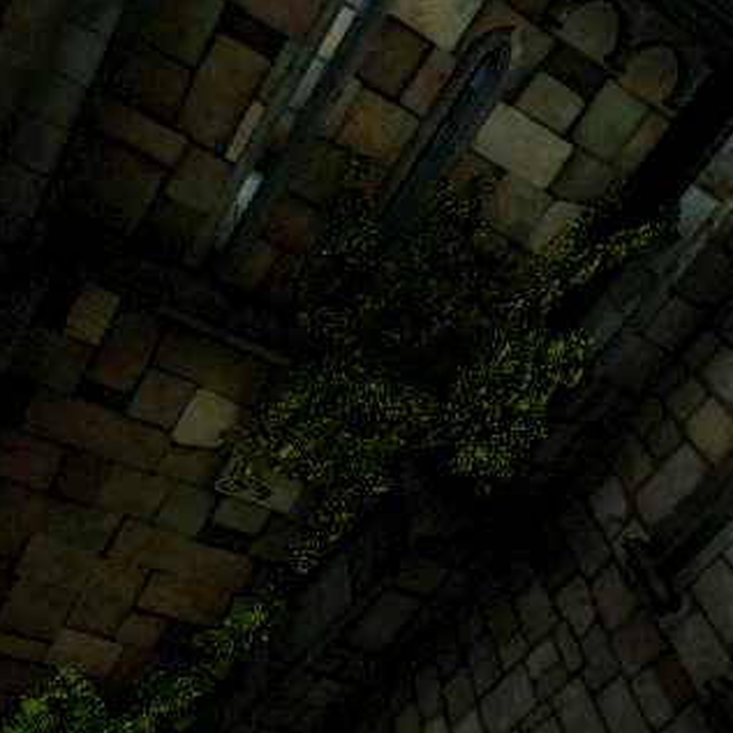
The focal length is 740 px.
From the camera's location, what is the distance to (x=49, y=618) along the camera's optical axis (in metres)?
6.56

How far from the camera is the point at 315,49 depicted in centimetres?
460

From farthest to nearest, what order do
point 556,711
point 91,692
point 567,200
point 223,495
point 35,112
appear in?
point 91,692, point 223,495, point 567,200, point 556,711, point 35,112

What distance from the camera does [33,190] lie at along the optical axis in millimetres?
4423

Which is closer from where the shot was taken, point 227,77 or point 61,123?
point 61,123

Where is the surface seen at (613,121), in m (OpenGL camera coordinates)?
(1.77, 1.77, -5.14)

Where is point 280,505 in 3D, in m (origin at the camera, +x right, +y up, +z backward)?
(-0.73, -1.15, -6.45)

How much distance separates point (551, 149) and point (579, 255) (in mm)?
794

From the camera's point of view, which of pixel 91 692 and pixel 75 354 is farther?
pixel 91 692

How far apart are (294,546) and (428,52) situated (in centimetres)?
414

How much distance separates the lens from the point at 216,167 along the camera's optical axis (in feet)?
16.2

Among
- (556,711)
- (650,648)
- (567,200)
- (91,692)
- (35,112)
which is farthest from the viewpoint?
(91,692)

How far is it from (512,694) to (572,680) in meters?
0.54

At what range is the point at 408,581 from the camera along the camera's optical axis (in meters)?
5.86

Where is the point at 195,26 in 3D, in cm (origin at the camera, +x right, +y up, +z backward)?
(-107, 213, -442)

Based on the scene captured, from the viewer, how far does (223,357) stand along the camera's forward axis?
5.68 meters

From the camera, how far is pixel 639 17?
4697 millimetres

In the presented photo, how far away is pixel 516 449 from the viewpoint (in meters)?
5.29

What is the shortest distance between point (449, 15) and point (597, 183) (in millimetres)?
1696

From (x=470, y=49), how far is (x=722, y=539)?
336 cm

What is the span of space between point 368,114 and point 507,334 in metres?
2.00

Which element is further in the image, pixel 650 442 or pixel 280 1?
pixel 650 442

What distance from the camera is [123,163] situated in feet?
15.8
